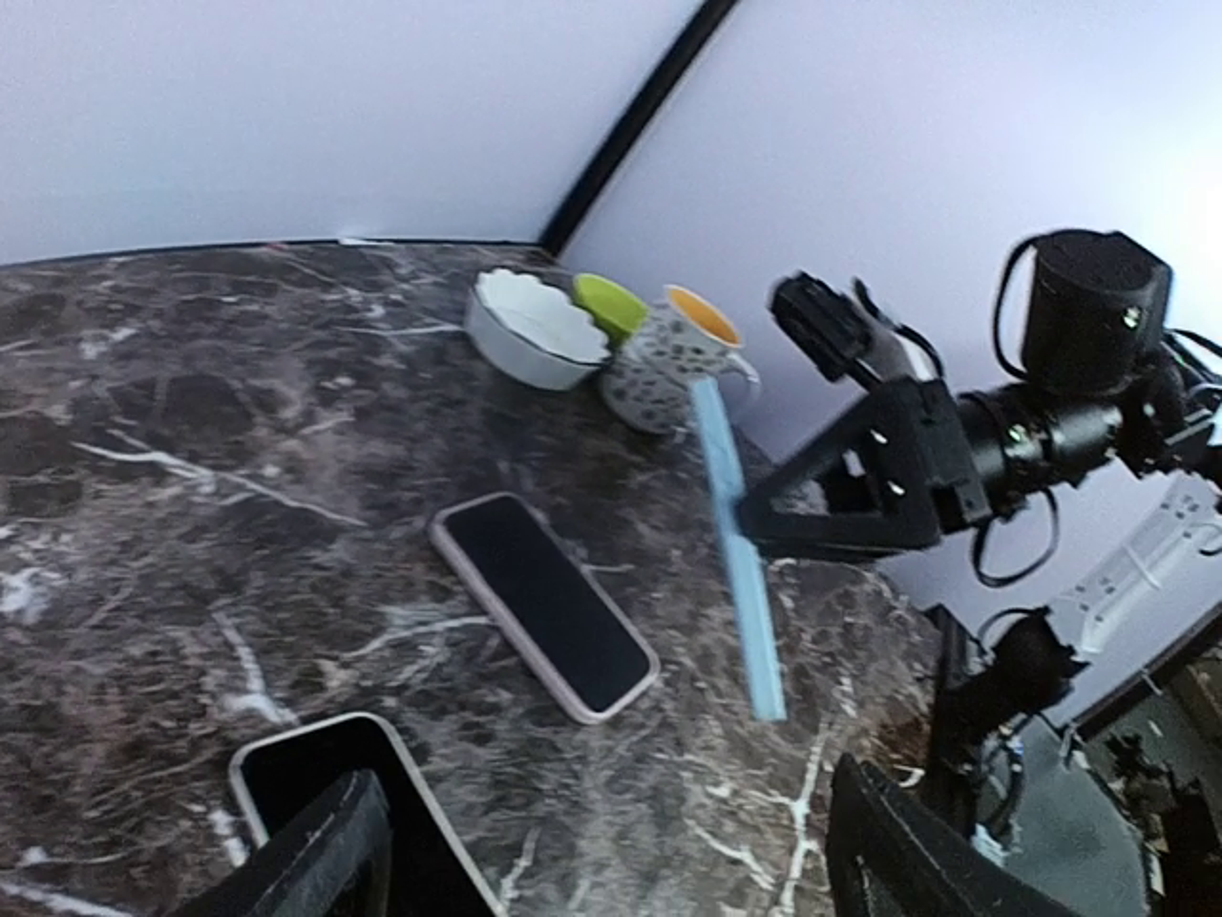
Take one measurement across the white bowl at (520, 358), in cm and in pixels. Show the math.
Physical span ≈ 11.1 cm
Opposite edges: (466, 317), (576, 383)
Apparent span = √((576 − 466)² + (383 − 317)²) = 128 px
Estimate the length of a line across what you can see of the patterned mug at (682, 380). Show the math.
Physical span ≈ 13.5 cm
Opposite edges: (646, 430), (728, 320)
Apparent span = √((728 − 646)² + (430 − 320)²) = 137 px
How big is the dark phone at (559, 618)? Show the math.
Physical span ≈ 15.2 cm
Opposite edges: (468, 503), (626, 703)
Apparent span = √((626 − 468)² + (703 − 503)²) = 255 px
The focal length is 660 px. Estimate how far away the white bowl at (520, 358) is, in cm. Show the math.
Depth = focal length × physical span ÷ apparent span = 660 × 11.1 ÷ 128 = 57.2 cm
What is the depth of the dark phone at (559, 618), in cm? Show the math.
Depth = focal length × physical span ÷ apparent span = 660 × 15.2 ÷ 255 = 39.3 cm
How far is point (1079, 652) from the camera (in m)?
0.456
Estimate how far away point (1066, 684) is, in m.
0.467
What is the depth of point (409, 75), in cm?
50.3
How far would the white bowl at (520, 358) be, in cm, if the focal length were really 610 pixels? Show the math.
Depth = focal length × physical span ÷ apparent span = 610 × 11.1 ÷ 128 = 52.9 cm
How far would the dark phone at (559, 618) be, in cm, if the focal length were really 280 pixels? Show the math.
Depth = focal length × physical span ÷ apparent span = 280 × 15.2 ÷ 255 = 16.7 cm
